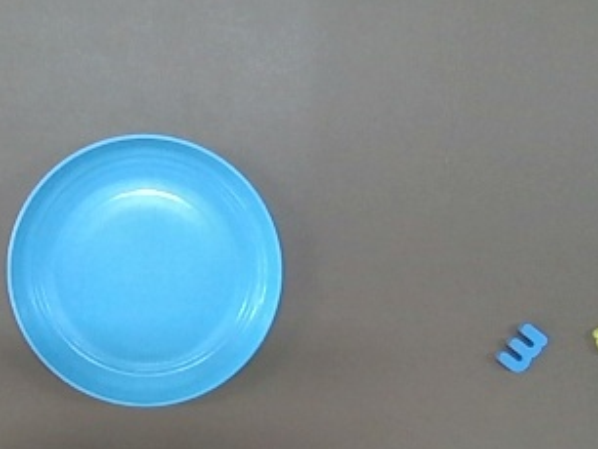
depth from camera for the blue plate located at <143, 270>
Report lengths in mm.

553mm.

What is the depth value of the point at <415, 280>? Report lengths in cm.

59.7cm.

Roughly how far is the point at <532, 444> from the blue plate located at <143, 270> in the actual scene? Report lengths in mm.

340mm.

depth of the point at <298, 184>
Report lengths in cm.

57.6cm.

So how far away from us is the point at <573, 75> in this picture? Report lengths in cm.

60.9cm.

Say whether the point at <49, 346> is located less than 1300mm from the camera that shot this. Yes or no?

Yes.

